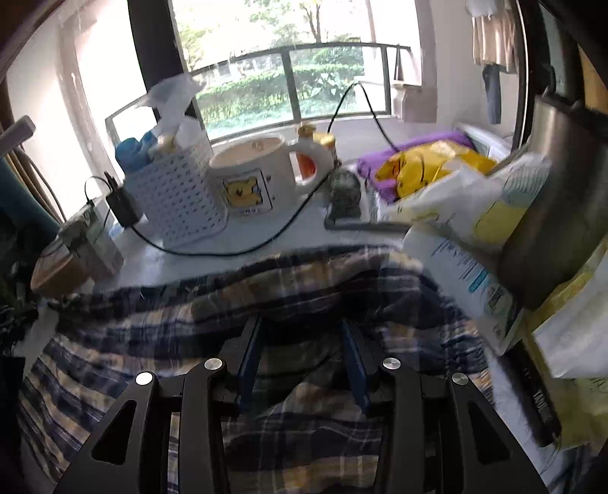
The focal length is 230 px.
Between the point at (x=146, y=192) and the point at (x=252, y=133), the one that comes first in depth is the point at (x=146, y=192).
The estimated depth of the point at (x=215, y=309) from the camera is 12.8 centimetres.
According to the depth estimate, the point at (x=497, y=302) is 12.4 centimetres from the camera.
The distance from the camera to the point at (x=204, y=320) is 13.3 centimetres.
